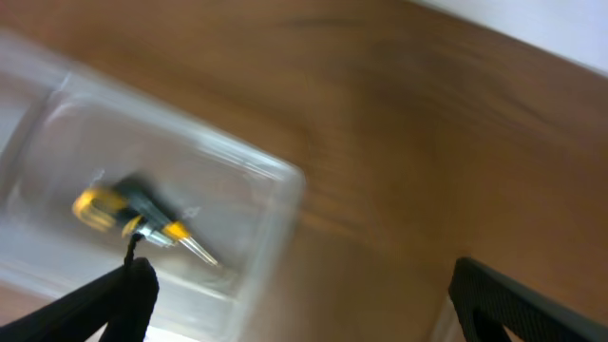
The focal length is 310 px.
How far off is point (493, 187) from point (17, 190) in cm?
60.3

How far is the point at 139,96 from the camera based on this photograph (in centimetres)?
37.8

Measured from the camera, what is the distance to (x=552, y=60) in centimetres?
45.4

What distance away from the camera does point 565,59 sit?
456mm

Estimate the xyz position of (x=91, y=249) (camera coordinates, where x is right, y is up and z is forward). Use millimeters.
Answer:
(-247, -94, 359)

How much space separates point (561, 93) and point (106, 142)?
2.069 feet

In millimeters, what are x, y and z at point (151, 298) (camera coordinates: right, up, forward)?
(-46, -40, 94)

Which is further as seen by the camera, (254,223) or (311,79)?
(311,79)

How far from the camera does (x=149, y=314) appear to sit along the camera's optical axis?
3.66 inches

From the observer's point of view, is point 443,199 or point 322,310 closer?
point 322,310

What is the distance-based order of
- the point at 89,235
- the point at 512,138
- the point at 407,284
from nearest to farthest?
the point at 89,235
the point at 407,284
the point at 512,138

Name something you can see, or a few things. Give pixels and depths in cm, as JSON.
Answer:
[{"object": "screwdrivers", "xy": [134, 214], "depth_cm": 36.4}]

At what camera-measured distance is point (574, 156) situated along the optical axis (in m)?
0.45

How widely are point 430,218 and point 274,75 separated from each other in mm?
282

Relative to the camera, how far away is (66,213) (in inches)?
14.08

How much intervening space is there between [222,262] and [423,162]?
29.2 centimetres

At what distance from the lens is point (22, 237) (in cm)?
35.2

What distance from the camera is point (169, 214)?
1.214 feet
